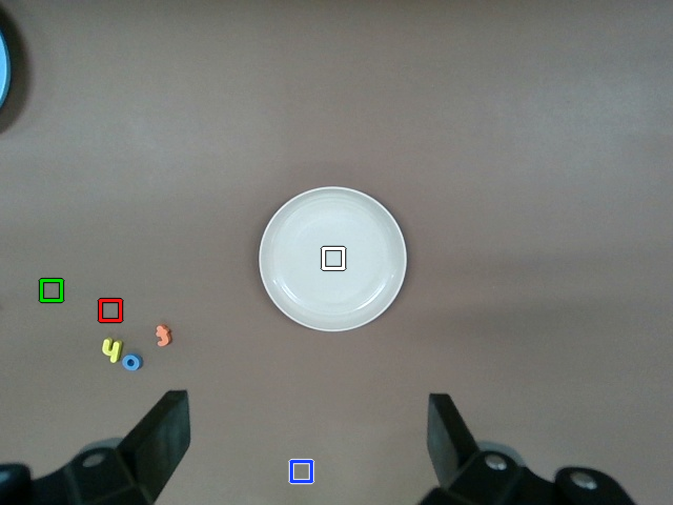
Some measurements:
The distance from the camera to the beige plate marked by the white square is 57.0 cm.
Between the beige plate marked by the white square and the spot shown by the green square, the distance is 41.6 cm.
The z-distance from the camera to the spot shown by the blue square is 63.1 cm.
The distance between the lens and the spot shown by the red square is 59.2 cm.
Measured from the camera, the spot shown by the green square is 58.8 cm away.
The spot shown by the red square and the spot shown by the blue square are 37.8 cm apart.
